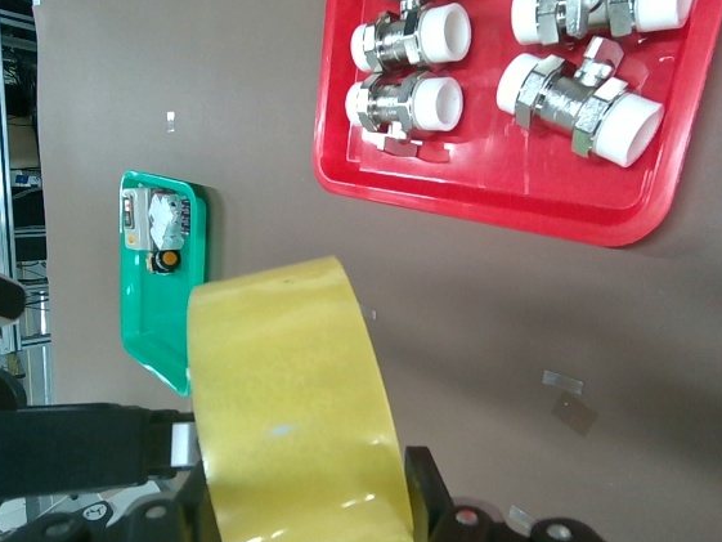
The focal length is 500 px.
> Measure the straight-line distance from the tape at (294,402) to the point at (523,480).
0.358 m
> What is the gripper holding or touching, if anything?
It is holding a wide roll of yellow tape.
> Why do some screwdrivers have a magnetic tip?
A magnetic tip holds a steel screw in place so it doesn't fall off while you position it.
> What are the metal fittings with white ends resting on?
They are resting on a red tray.
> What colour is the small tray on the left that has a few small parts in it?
Green.
